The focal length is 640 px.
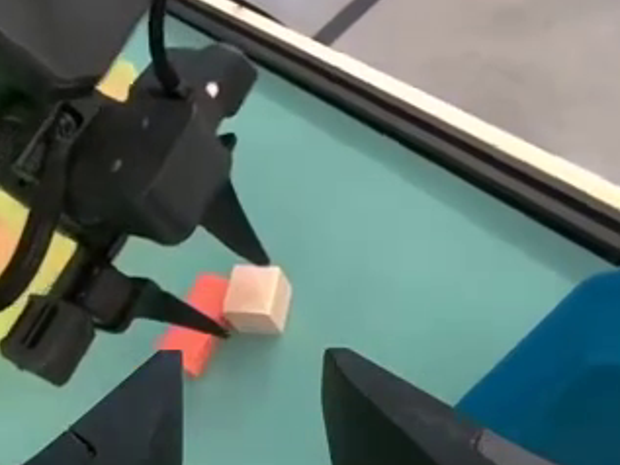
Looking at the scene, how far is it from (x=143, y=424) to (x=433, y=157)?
36.4 centimetres

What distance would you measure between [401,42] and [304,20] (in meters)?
0.33

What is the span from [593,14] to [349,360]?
173.3cm

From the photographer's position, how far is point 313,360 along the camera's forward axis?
0.36 m

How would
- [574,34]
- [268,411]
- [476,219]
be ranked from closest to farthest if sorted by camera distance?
[268,411] → [476,219] → [574,34]

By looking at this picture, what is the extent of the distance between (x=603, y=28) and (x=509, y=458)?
67.66 inches

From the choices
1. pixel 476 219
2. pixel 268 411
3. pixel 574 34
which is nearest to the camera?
pixel 268 411

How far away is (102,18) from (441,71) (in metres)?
1.54

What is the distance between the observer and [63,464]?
62 mm

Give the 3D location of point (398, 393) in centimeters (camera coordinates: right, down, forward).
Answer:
(1.2, 2.2, 8.9)

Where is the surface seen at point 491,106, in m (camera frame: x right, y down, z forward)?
(0.403, -0.282, 1.550)

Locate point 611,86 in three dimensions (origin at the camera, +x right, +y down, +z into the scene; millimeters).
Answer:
(632, -306, 1496)

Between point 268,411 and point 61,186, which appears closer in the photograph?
point 61,186

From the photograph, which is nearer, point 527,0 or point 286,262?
point 286,262

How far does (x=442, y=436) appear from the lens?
2.98 inches

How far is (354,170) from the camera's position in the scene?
17.07 inches

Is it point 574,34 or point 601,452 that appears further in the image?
point 574,34

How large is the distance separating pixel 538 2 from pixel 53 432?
164.5cm

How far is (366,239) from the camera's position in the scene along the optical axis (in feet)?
1.32

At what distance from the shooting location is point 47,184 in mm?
250

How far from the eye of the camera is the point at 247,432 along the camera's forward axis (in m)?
0.35

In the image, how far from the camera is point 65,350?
25.8 centimetres

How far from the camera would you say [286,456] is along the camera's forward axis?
0.34 meters
